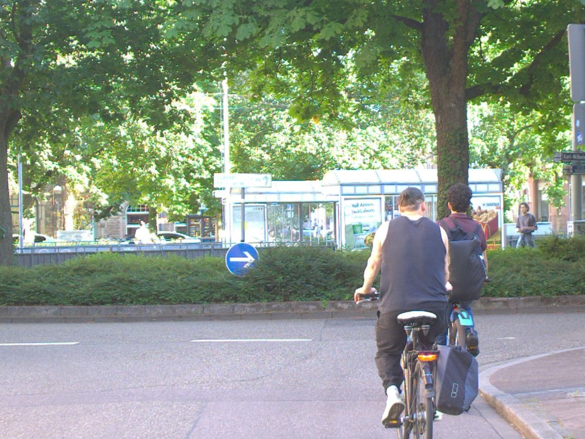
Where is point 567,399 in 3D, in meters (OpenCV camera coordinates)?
(2.21, 1.44, 12.57)

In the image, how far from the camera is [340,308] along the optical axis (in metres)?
26.1

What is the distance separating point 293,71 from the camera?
33.1 m

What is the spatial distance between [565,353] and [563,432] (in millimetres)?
6804

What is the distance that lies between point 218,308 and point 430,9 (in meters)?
6.61

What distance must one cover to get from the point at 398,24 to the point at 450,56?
1.79m

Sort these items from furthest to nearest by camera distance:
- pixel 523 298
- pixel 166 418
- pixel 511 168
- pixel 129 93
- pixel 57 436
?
pixel 511 168, pixel 129 93, pixel 523 298, pixel 166 418, pixel 57 436

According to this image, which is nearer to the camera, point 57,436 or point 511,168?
point 57,436

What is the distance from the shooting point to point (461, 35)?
2777cm

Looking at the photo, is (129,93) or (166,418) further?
(129,93)

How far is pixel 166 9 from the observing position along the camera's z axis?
102 ft

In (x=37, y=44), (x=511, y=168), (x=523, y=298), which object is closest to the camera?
(x=523, y=298)

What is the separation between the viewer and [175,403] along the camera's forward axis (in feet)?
43.1

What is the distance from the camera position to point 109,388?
47.9ft

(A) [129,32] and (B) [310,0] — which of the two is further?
(A) [129,32]

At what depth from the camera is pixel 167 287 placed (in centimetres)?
2694

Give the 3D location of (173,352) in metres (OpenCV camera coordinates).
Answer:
(-1.36, 1.53, 18.11)

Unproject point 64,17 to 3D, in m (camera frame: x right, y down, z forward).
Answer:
(-3.98, -3.51, 27.63)

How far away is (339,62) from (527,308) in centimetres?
689

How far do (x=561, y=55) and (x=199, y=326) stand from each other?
1059 cm

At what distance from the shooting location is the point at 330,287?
87.1 feet

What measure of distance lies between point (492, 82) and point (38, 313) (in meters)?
11.4

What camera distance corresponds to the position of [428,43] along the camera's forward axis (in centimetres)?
3350
